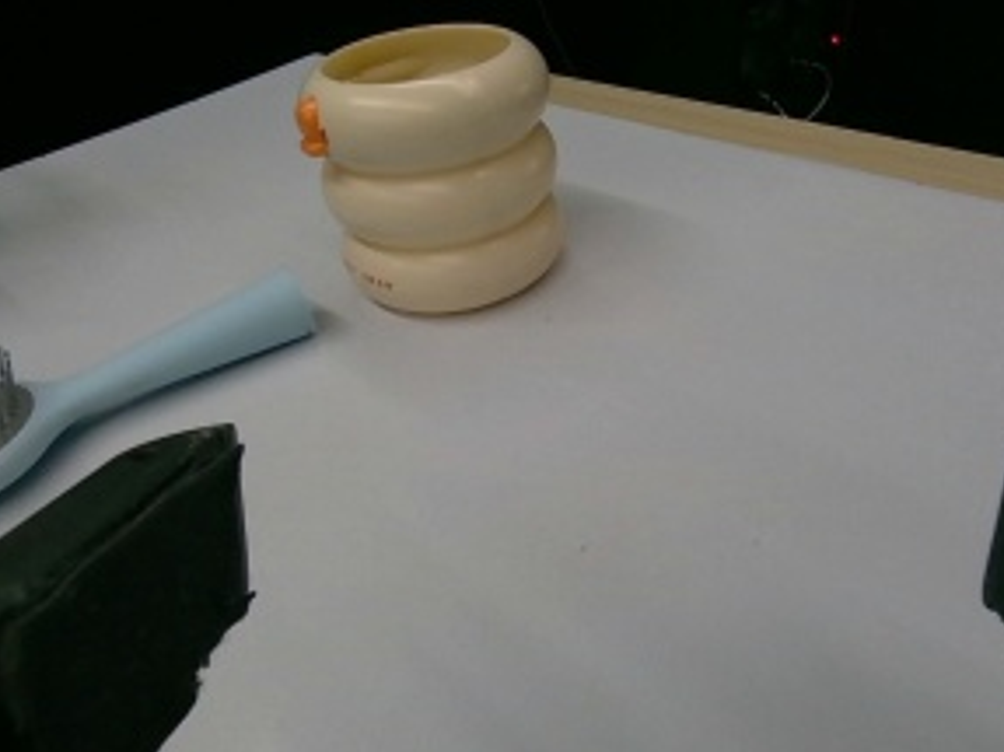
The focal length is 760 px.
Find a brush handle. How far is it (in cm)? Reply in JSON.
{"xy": [257, 320], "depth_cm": 31.6}
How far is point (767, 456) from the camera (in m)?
0.250
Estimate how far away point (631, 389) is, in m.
0.284
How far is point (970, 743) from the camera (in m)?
0.174
